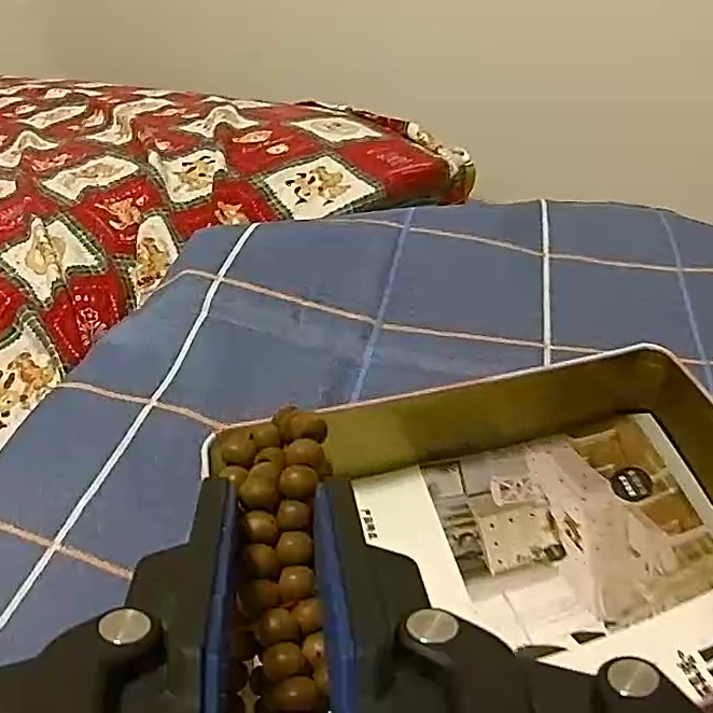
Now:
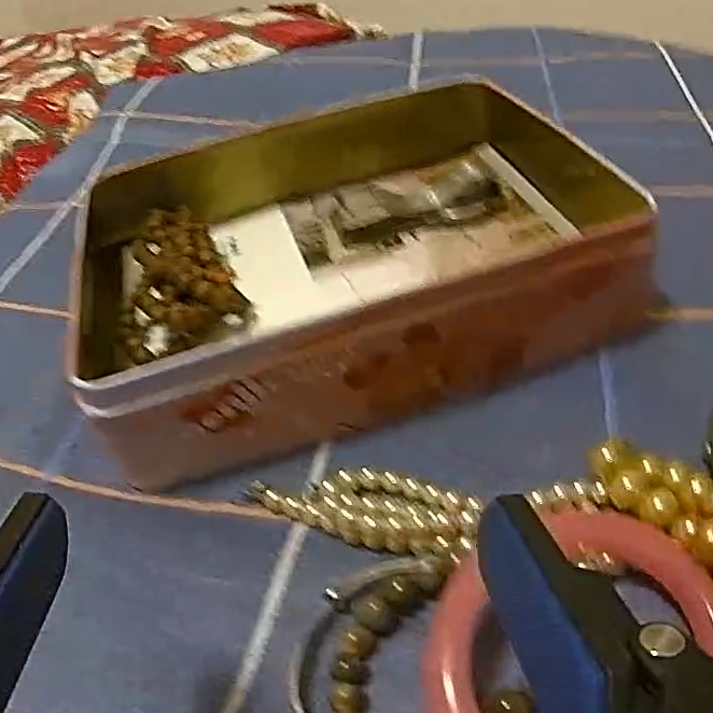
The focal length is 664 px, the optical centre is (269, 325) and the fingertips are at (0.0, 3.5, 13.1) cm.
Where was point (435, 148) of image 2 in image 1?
[593, 408]
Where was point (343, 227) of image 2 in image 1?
[497, 518]
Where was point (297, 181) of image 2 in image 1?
[441, 438]
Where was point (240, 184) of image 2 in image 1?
[375, 433]
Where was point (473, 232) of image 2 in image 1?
[637, 541]
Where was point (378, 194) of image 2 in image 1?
[535, 472]
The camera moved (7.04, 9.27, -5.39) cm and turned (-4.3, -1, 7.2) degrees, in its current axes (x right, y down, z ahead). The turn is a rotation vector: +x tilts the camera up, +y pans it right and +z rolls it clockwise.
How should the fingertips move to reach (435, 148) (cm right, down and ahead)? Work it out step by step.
Match in image 1: (593, 408)
Lens distortion: too large to triangulate
Estimated depth ≈ 32.8 cm
Right of the camera ≈ 8.6 cm
Down from the camera ≈ -9.2 cm
From the fingertips = (right, down, depth) − fingertips = (8.6, -9.2, 32.8) − (0.0, 3.5, 13.1) = (8.6, -12.7, 19.7) cm
Would closing now pinch that exact spot? no
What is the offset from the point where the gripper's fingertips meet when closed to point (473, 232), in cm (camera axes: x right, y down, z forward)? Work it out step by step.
Match in image 1: (637, 541)
Lens distortion: too large to triangulate
Estimated depth ≈ 28.2 cm
Right of the camera ≈ 9.0 cm
Down from the camera ≈ -4.2 cm
From the fingertips = (right, down, depth) − fingertips = (9.0, -4.2, 28.2) − (0.0, 3.5, 13.1) = (9.0, -7.7, 15.1) cm
Would closing now pinch that exact spot? no
